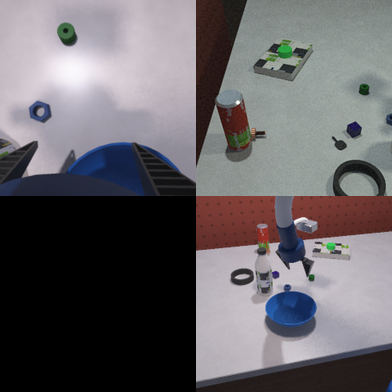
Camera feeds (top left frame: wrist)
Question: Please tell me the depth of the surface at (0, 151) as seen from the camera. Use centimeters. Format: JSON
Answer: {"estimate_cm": 20.7}

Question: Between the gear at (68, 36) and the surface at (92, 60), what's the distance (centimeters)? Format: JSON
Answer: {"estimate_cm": 4.8}

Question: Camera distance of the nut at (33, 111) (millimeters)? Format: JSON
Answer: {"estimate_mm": 250}

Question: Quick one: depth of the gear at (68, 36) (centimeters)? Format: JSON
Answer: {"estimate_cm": 24.7}

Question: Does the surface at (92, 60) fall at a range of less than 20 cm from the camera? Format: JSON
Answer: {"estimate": false}

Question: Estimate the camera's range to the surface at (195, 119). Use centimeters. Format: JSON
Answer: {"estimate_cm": 26.0}

